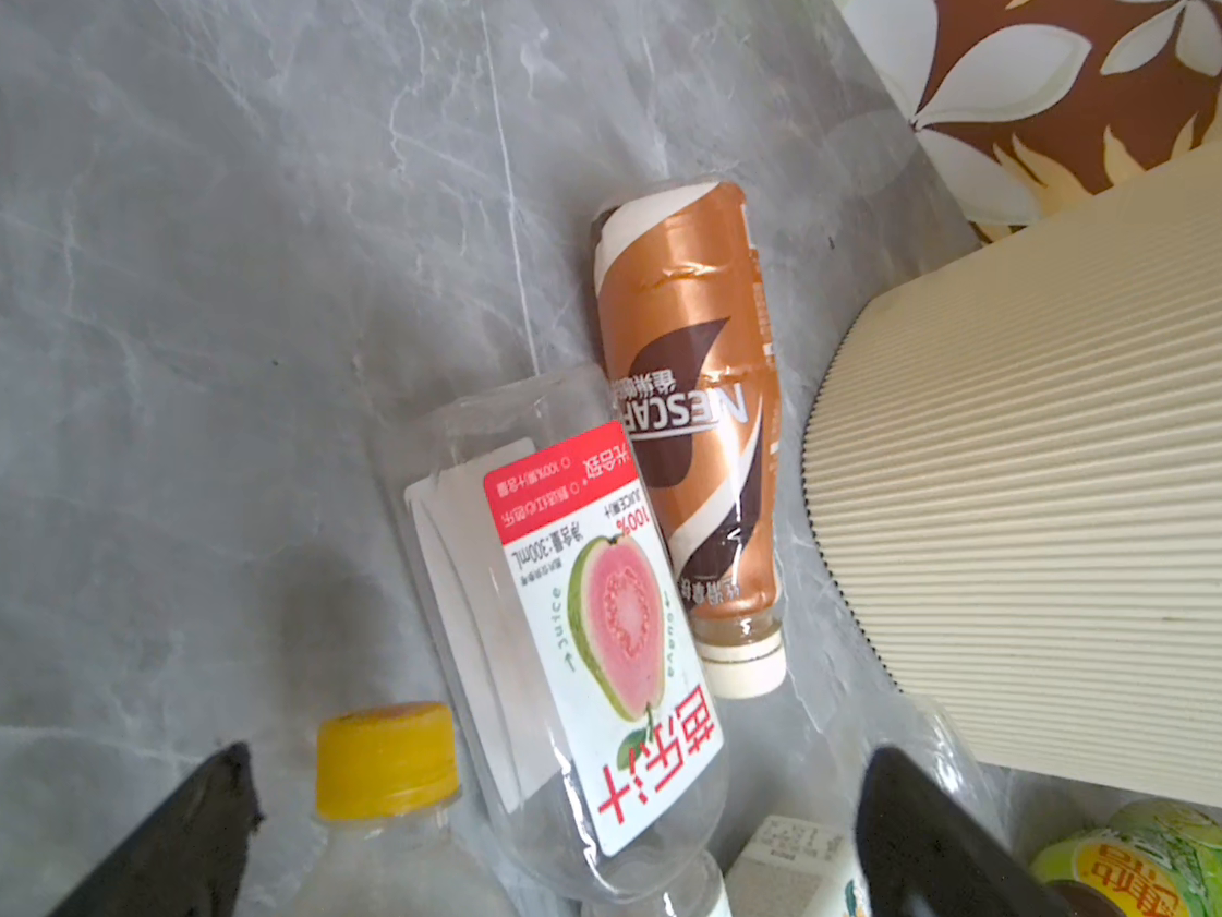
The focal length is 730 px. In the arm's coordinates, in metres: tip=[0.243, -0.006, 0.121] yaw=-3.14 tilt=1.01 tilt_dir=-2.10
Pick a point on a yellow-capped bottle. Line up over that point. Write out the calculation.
Yellow-capped bottle: at (390, 761)
Going straight down, the gripper lands at: (319, 747)
Gap right in the image: about 0.012 m
Gap up in the image: about -0.002 m
Image right, in the arm's axes = (cos(yaw), sin(yaw)) = (cos(-3.14), sin(-3.14)) = (-1.000, -0.002)
Image up, in the arm's axes = (-sin(yaw), cos(yaw)) = (0.002, -1.000)
Move = gap right * image right + gap up * image up = 0.012 * (-1.000, -0.002) + (-0.002) * (0.002, -1.000) = (-0.012, 0.002) m
Target = tip + move = (0.243, -0.006) + (-0.012, 0.002) = (0.231, -0.004) m
Distance to move = sqrt((-0.012)^2 + 0.002^2) = 0.012 m
Lined up already (within 0.02 m)? 0.012 < 0.02, so yes
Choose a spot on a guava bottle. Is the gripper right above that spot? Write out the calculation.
Guava bottle: at (587, 629)
Going straight down, the gripper lands at: (319, 747)
Gap right in the image: about 0.062 m
Gap up in the image: about 0.023 m
Image right, in the arm's axes = (cos(yaw), sin(yaw)) = (cos(-3.14), sin(-3.14)) = (-1.000, -0.002)
Image up, in the arm's axes = (-sin(yaw), cos(yaw)) = (0.002, -1.000)
Move = gap right * image right + gap up * image up = 0.062 * (-1.000, -0.002) + 0.023 * (0.002, -1.000) = (-0.062, -0.023) m
Target = tip + move = (0.243, -0.006) + (-0.062, -0.023) = (0.181, -0.029) m
Distance to move = sqrt((-0.062)^2 + (-0.023)^2) = 0.066 m
Lined up (within 0.02 m)? 0.066 >= 0.02, so no
